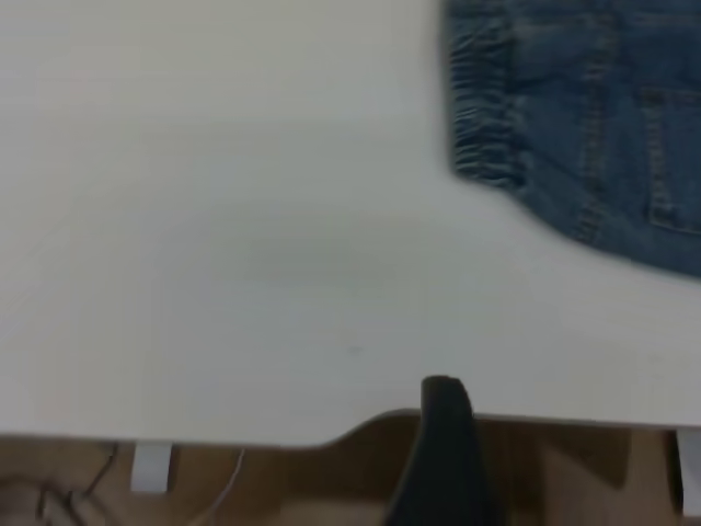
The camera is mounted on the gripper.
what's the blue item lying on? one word Table
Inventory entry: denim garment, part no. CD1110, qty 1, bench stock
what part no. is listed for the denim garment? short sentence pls The part number is CD1110.
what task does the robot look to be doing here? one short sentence It seems to be handling a denim garment, maybe to fold or move it.
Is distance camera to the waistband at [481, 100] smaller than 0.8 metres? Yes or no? Yes.
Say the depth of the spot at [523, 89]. ~0.457 metres.
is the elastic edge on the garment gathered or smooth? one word Gathered
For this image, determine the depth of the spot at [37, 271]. ~0.411 metres.
